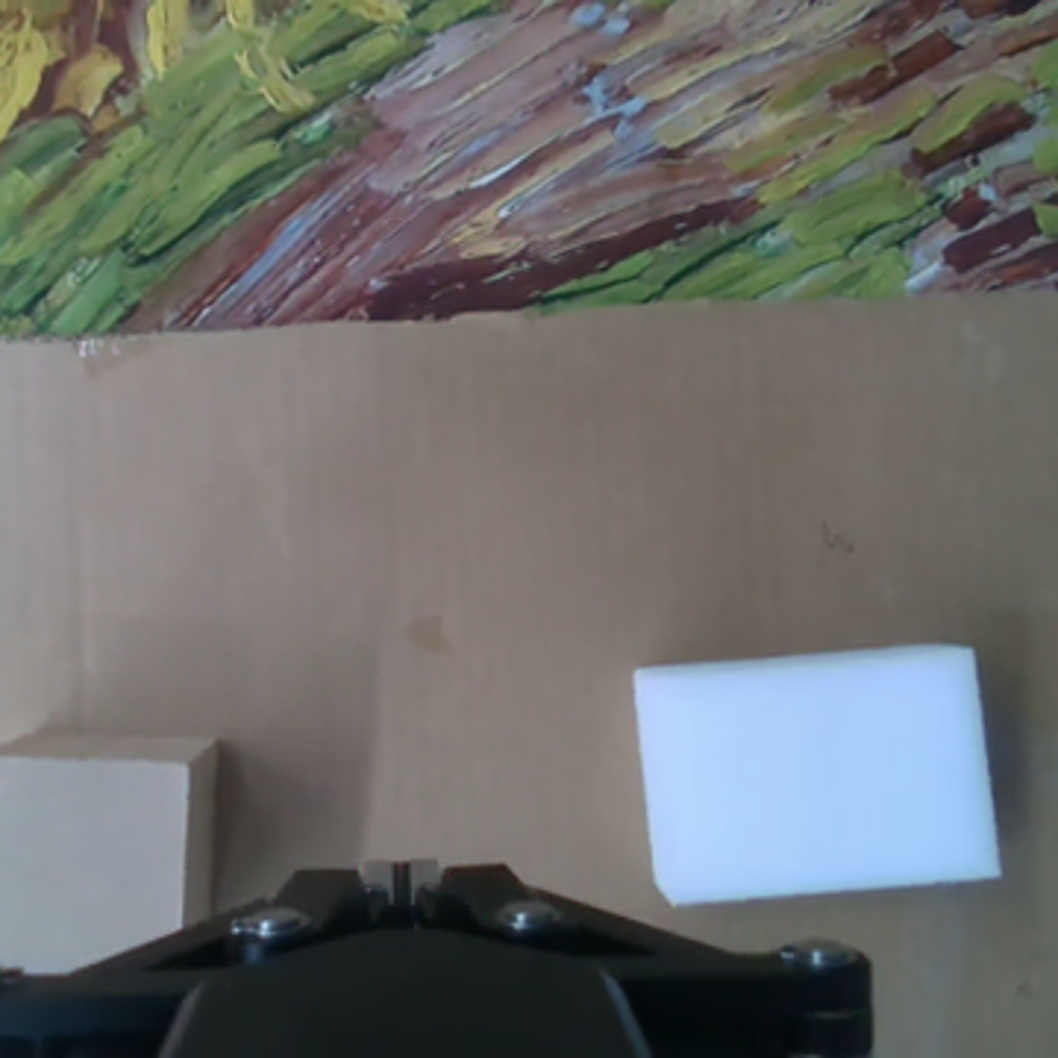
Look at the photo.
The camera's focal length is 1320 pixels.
Question: With the gripper opened to 30 mm, will the sponge located at (812, 753) fit between the fingers?
Options: No | Yes
Answer: No

Question: Please estimate the real-world length of the sponge located at (812, 753), taking its longest visible dimension.
Options: 100 mm | 569 mm | 178 mm | 319 mm
Answer: 100 mm

Question: how far away is the sponge located at (812, 753) from the camera in this shot
Options: 398 mm | 560 mm | 283 mm | 789 mm
Answer: 398 mm

